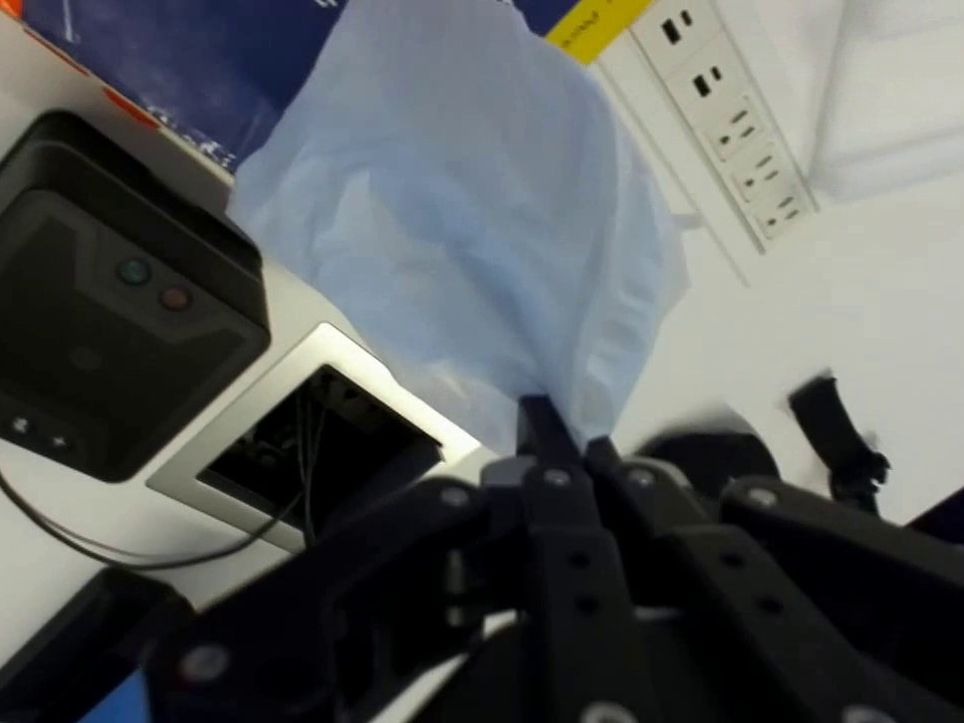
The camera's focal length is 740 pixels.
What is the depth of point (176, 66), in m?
0.273
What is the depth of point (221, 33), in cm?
27.1
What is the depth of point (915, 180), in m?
0.468
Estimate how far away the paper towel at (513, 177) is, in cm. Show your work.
Physical span ≈ 7.2 cm
Edges: (370, 346), (596, 81)
Apparent span = √((596 − 370)² + (346 − 81)²) = 348 px
Distance from the camera = focal length × physical span / apparent span = 740 × 7.2 / 348 = 15.3 cm
